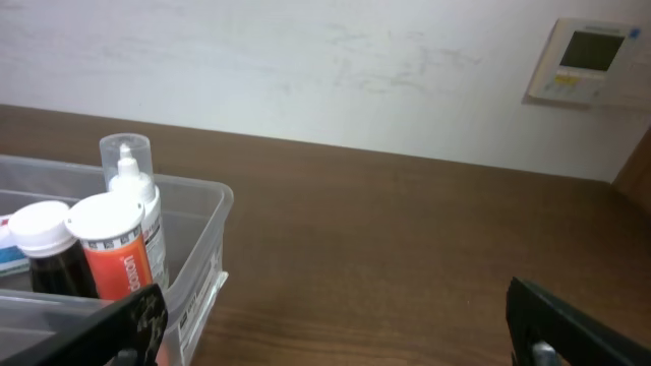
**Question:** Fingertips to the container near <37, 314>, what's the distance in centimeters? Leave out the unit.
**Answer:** 16.2

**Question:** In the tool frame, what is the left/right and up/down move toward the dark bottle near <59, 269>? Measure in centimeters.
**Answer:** left 15.4, down 5.5

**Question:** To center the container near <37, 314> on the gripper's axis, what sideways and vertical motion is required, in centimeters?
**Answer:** left 14.4, down 5.8

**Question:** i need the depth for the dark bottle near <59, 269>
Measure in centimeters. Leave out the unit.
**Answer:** 19.1

